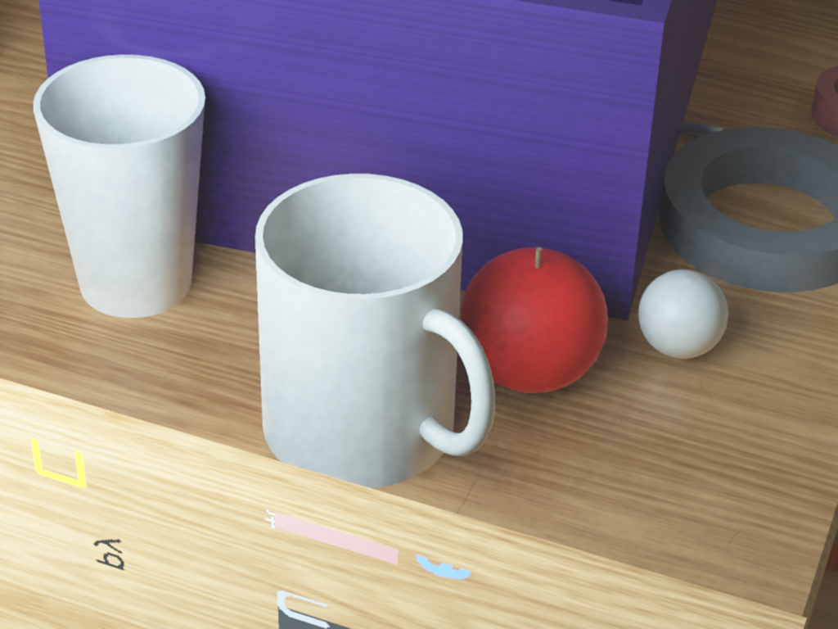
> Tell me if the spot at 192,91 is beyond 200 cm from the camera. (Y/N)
N
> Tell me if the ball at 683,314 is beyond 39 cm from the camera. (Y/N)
Y
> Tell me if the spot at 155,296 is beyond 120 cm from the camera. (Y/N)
N
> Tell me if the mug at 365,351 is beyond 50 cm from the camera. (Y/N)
Y
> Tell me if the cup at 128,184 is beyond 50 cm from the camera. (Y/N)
Y
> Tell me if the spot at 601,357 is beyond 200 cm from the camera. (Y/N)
N
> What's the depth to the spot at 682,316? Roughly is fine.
89 cm
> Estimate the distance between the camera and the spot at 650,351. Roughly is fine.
93 cm
